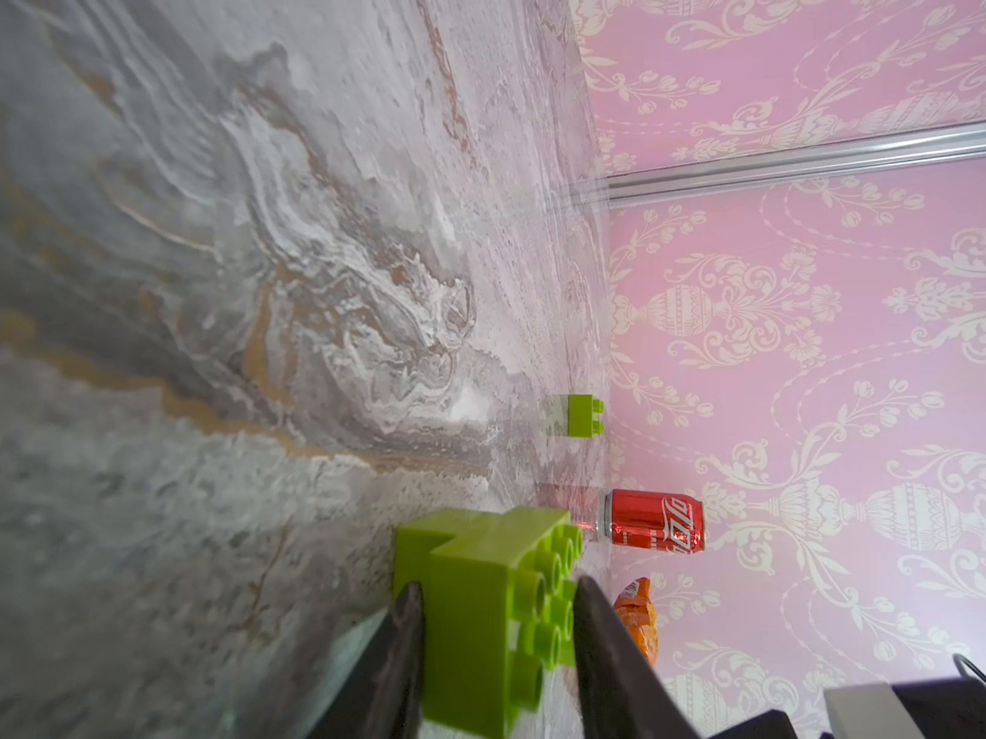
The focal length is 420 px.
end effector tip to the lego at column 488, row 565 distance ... 1.5 centimetres
